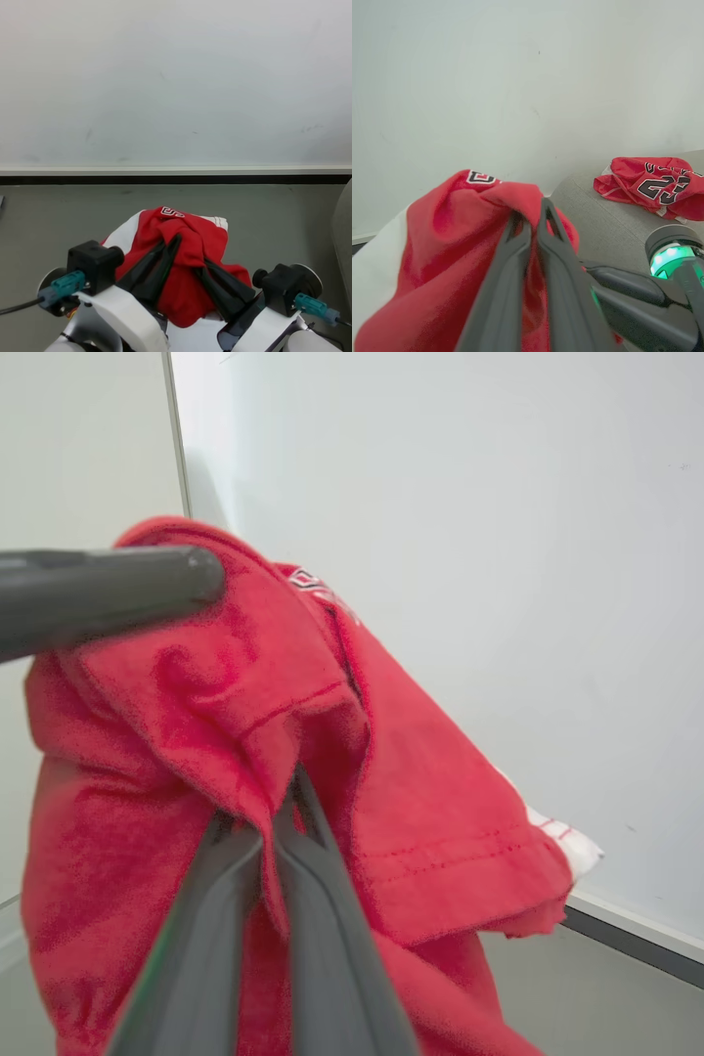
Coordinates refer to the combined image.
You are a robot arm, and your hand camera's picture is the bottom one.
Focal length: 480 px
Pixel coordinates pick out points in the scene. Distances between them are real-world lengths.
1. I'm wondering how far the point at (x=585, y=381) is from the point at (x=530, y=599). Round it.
20cm
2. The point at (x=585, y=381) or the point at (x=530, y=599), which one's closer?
the point at (x=585, y=381)
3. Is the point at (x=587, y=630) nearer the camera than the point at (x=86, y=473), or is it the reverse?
the point at (x=587, y=630)
